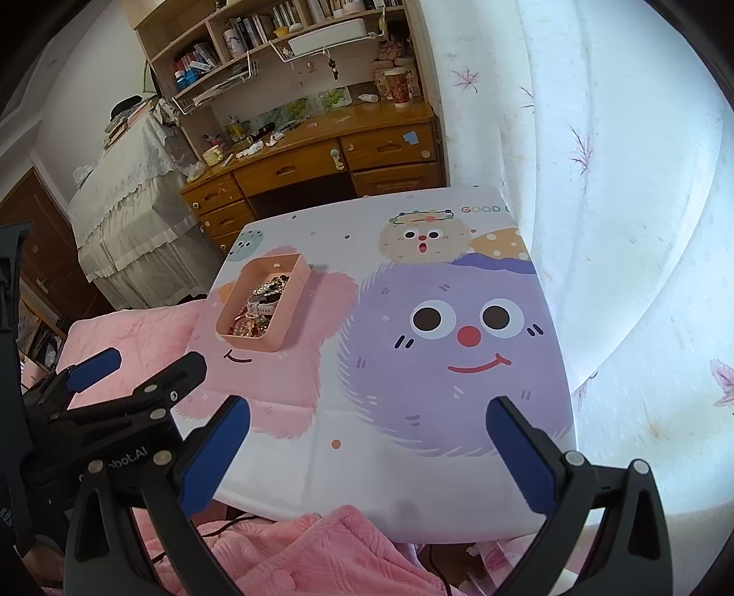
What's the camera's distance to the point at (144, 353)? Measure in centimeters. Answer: 71.8
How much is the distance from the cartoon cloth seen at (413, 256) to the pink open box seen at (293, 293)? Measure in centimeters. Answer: 21.5
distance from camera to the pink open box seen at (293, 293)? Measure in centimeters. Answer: 46.7
